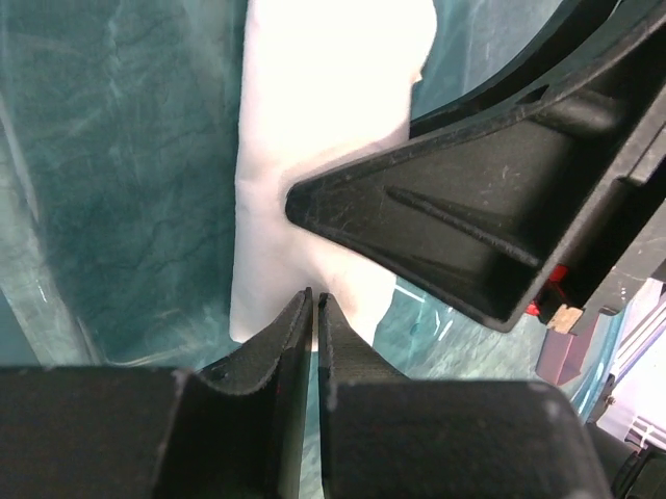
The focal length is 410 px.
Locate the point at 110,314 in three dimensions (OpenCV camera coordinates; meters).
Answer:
(-0.077, 0.022, 0.140)

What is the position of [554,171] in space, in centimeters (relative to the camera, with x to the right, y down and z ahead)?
(6.0, -2.2, 11.0)

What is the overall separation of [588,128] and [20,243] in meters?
0.158

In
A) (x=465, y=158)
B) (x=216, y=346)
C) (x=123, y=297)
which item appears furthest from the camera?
(x=216, y=346)

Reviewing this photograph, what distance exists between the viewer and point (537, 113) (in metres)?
0.100

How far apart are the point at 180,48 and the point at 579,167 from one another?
0.397ft

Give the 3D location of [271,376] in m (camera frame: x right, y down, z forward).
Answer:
(-0.010, 0.022, 0.070)

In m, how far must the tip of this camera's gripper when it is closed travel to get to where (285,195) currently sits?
0.040

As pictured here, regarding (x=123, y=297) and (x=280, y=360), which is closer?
(x=280, y=360)

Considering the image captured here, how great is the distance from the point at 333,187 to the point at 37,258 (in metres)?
0.092

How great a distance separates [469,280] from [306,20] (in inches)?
3.65

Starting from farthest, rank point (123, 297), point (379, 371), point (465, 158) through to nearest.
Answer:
point (123, 297) > point (465, 158) > point (379, 371)

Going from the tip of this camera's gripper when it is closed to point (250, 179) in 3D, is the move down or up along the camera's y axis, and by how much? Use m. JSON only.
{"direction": "up", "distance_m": 0.042}

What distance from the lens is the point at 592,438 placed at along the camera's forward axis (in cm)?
44.9

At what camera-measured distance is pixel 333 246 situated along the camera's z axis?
5.66 inches

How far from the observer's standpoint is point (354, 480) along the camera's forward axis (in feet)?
0.095

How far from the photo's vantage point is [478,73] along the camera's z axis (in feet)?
0.675

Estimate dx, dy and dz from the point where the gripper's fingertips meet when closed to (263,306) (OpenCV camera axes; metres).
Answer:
(-0.019, 0.002, 0.002)

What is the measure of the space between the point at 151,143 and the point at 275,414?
101mm

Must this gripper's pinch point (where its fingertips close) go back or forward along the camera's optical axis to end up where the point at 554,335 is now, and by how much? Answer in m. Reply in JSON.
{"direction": "forward", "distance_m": 0.210}

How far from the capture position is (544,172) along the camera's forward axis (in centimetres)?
11.0

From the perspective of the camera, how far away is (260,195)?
0.449ft

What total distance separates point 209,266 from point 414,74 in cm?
10.0

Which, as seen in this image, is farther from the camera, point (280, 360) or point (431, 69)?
point (431, 69)

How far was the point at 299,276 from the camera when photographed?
14.7 centimetres

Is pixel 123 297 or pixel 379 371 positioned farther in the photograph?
pixel 123 297

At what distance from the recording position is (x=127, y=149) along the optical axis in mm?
127
